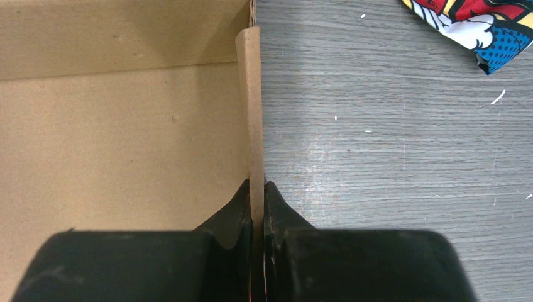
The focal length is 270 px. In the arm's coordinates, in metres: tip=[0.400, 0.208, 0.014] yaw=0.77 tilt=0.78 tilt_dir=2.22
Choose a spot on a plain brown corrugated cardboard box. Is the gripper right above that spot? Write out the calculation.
Plain brown corrugated cardboard box: at (132, 119)
Going straight down, the gripper lands at: (256, 185)
Gap right in the image ≈ -0.064 m
Gap up in the image ≈ 0.037 m
Image right, in the arm's axes = (cos(yaw), sin(yaw)) = (cos(0.77), sin(0.77)) = (0.718, 0.696)
Image up, in the arm's axes = (-sin(yaw), cos(yaw)) = (-0.696, 0.718)
Move = gap right · image right + gap up · image up = -0.064 · (0.718, 0.696) + 0.037 · (-0.696, 0.718) = (-0.072, -0.018) m
Target = tip + move = (0.400, 0.208) + (-0.072, -0.018) = (0.328, 0.190) m
Length of the move = √((-0.072)² + (-0.018)²) = 0.074 m
Lined up (within 0.02 m)? 0.074 ≥ 0.02, so no
